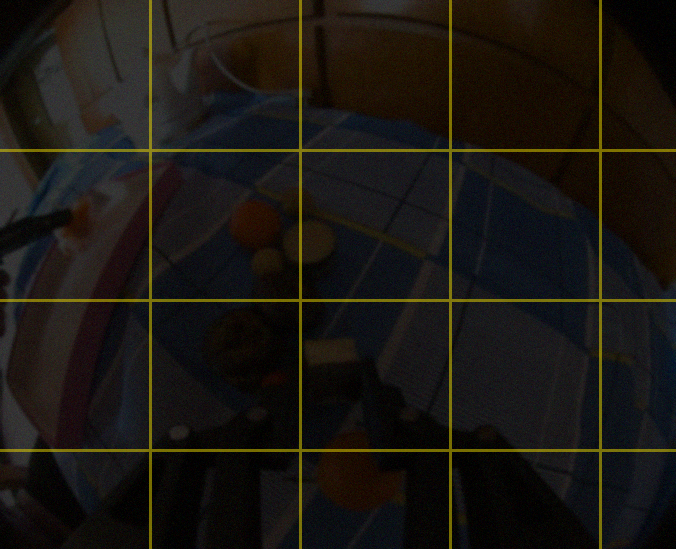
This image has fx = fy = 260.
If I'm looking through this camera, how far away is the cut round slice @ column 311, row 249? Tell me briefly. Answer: Roughly 6.3in.
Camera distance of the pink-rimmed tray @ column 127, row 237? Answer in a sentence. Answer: The pink-rimmed tray @ column 127, row 237 sits about 6.6in away.
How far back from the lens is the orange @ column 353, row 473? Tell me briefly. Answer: Somewhere near 3.6in.
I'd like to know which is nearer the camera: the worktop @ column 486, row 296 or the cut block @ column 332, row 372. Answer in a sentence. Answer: The cut block sits closer.
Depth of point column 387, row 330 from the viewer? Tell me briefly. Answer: Somewhere near 6.2in.
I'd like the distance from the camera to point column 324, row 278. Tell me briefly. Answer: About 7.0in from the camera.
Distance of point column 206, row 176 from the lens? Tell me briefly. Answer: Somewhere near 9.3in.
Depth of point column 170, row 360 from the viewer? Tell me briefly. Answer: Estimated at 5.7in.
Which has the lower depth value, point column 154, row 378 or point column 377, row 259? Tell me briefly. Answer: Point column 154, row 378, by the look of it.
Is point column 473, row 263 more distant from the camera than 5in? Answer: yes
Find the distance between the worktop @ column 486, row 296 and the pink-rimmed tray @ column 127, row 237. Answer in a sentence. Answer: My estimate is 11.6in.
